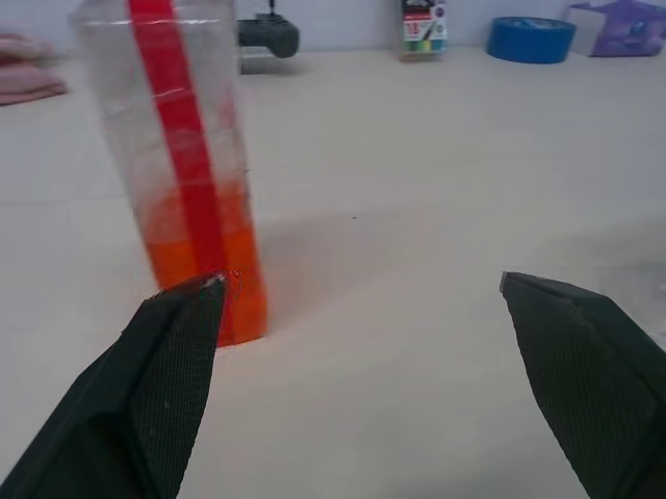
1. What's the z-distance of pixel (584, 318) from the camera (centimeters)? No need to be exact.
7 centimeters
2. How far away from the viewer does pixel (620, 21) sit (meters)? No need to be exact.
0.63 meters
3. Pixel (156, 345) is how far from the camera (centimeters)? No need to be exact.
7 centimeters
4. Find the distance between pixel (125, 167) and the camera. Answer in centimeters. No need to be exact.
14 centimeters
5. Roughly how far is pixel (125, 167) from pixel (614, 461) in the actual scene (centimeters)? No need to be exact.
15 centimeters
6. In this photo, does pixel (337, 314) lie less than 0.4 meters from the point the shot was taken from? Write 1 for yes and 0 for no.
1
